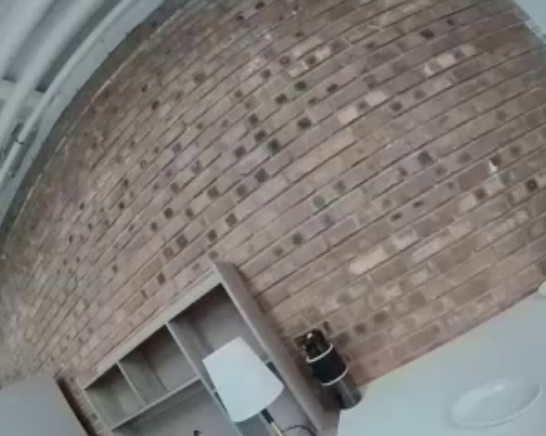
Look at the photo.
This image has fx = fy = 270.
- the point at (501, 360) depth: 17.5 in
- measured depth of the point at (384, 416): 19.9 in
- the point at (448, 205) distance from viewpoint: 29.3 in
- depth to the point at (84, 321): 44.9 in
